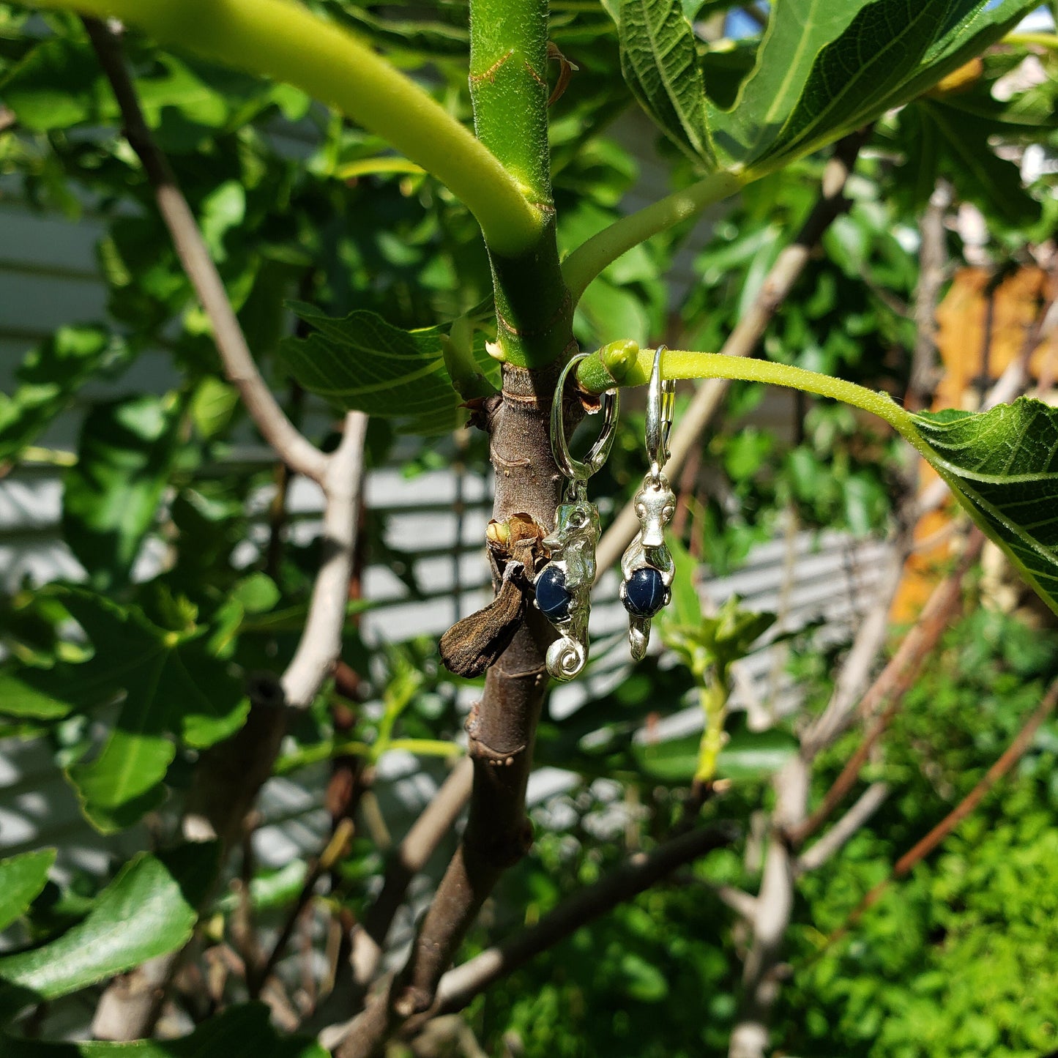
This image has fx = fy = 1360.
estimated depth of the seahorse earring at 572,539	0.170 metres
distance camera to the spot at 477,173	0.151 metres
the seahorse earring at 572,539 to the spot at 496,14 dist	0.064 metres
